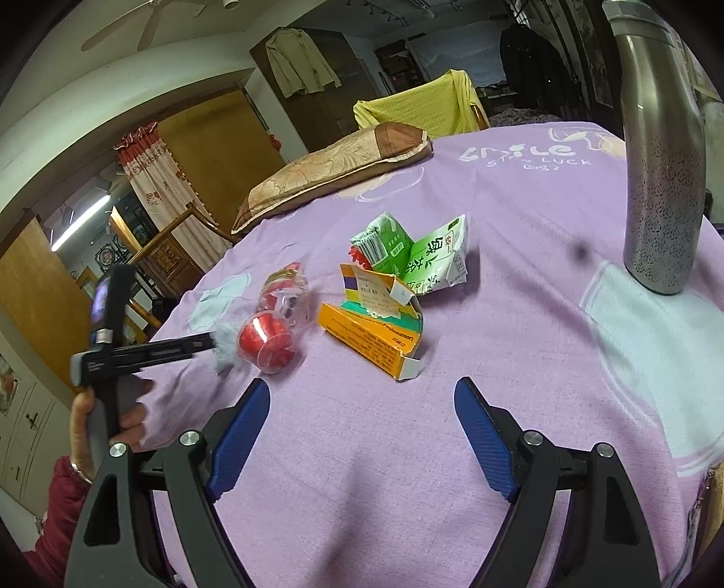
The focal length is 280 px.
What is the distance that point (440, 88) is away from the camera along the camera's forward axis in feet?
2.959

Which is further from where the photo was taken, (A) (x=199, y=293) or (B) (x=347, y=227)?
(A) (x=199, y=293)

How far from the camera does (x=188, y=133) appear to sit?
61.80 inches

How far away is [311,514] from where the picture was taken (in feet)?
0.440

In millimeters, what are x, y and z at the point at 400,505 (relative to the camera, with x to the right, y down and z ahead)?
(20, 106, 122)

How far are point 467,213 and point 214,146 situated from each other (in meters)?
2.382

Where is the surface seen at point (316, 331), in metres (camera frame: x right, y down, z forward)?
(-0.044, 0.021, 0.255)

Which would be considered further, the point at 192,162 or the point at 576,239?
the point at 192,162

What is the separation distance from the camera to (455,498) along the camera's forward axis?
0.365 ft

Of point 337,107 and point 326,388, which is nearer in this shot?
point 326,388

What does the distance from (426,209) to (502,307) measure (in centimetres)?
20.7

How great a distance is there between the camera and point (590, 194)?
21.8cm

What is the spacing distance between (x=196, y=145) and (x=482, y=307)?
2420mm

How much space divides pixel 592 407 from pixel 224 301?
46.5cm

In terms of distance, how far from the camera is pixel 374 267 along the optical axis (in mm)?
233

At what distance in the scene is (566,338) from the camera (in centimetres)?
14.2

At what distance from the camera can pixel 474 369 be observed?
165 millimetres
